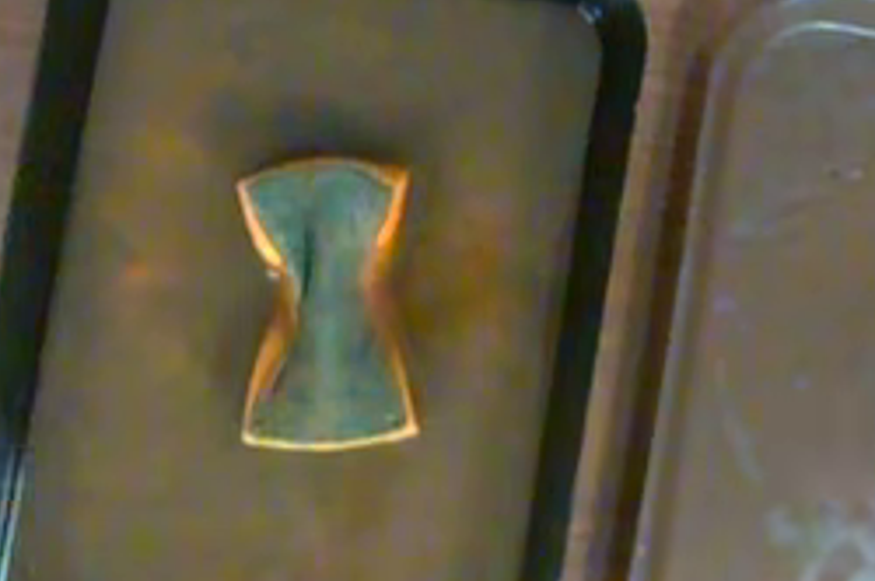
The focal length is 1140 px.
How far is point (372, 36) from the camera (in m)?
0.398
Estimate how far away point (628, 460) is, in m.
0.403
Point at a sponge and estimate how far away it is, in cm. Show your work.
Pixel: (323, 306)
Endpoints: (323, 158), (331, 449)
Apparent span = sqrt((331 - 323)^2 + (449 - 158)^2) = 291 px
True span: about 9.4 cm
Depth = focal length * true span / apparent span = 1140 * 9.4 / 291 = 36.8 cm
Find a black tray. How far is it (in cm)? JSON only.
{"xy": [54, 264], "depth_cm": 38.0}
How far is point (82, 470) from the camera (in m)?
0.379
